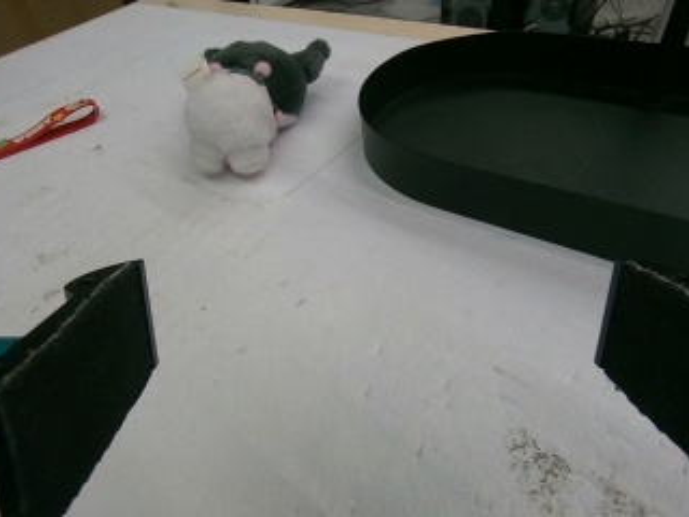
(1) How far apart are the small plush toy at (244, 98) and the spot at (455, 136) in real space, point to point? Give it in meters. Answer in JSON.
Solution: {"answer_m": 0.125}
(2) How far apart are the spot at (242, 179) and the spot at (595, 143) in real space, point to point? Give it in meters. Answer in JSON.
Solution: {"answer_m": 0.201}
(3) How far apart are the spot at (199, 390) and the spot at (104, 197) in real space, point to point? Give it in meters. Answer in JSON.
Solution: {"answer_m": 0.165}
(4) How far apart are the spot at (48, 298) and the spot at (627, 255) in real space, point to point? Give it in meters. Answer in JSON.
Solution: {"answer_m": 0.264}
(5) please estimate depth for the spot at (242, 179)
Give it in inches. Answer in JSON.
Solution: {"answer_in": 10.9}
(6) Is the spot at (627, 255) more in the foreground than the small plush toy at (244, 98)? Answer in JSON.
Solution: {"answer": true}
